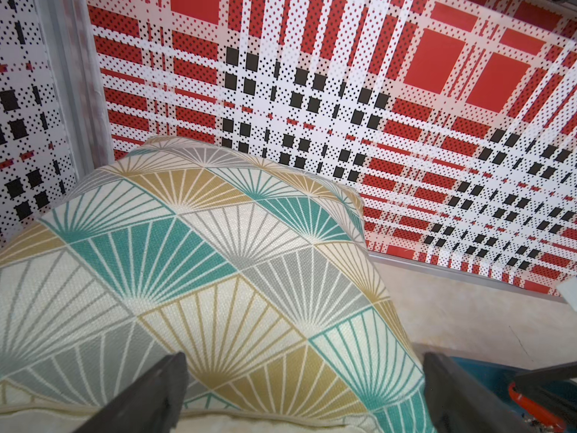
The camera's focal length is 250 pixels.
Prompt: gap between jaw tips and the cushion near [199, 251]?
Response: approx. 14.2 cm

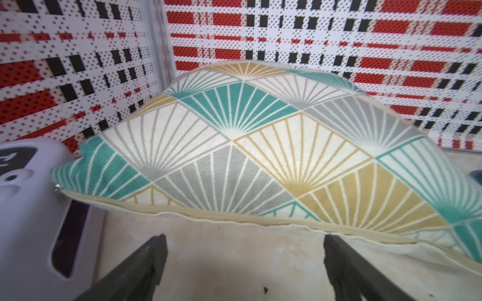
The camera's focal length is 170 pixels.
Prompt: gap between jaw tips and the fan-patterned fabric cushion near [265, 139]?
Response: approx. 8.2 cm

